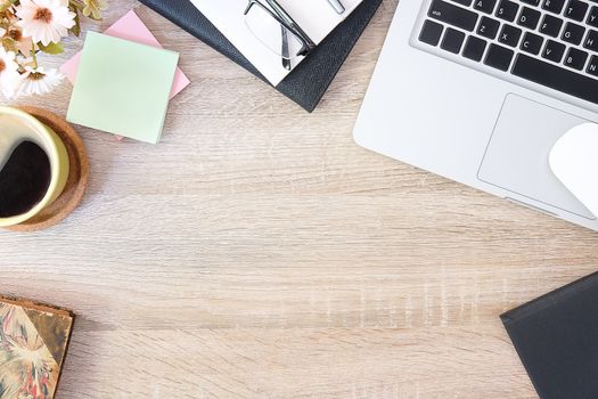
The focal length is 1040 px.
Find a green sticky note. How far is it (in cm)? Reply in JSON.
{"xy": [122, 88], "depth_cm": 84.1}
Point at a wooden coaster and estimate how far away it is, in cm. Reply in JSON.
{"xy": [73, 176], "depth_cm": 83.5}
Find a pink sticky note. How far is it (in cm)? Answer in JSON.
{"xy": [130, 34], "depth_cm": 84.8}
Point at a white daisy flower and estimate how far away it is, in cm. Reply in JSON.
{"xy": [39, 81], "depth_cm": 79.1}
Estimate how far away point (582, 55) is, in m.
0.803
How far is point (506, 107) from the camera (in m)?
0.820
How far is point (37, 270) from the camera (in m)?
0.857
